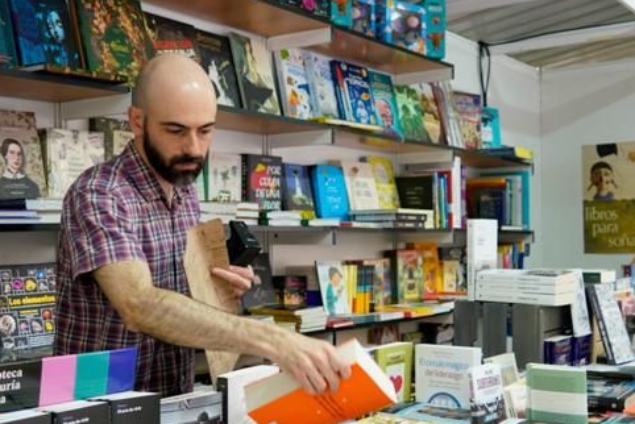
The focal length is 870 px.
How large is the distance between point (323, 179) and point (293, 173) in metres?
0.24

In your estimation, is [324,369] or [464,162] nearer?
[324,369]

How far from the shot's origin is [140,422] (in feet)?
5.35

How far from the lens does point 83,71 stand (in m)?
2.88

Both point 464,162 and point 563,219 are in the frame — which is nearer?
point 464,162

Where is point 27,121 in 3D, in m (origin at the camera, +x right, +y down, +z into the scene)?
(-1.04, -0.32, 3.10)

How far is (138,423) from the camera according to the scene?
1630 millimetres

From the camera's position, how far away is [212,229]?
7.58ft

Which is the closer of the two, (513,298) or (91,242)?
(91,242)

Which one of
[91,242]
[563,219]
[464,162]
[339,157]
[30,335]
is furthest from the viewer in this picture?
[563,219]

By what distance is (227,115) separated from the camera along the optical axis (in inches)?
153

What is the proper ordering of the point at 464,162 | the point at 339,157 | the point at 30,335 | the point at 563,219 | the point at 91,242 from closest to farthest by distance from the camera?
the point at 91,242 < the point at 30,335 < the point at 339,157 < the point at 464,162 < the point at 563,219

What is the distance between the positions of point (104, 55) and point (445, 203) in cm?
264

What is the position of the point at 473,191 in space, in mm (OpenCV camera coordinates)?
(1117, -141, 6244)

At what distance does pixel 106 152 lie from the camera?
10.8 ft

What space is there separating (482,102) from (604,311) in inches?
143

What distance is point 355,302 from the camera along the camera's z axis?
4.68m

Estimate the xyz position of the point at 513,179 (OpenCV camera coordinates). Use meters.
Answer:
(1.39, -0.23, 6.22)

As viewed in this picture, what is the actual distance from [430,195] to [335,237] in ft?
2.83

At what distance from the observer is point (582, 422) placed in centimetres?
215

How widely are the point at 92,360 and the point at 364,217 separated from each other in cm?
309

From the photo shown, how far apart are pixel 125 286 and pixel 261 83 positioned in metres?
2.20

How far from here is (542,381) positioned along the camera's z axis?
224cm
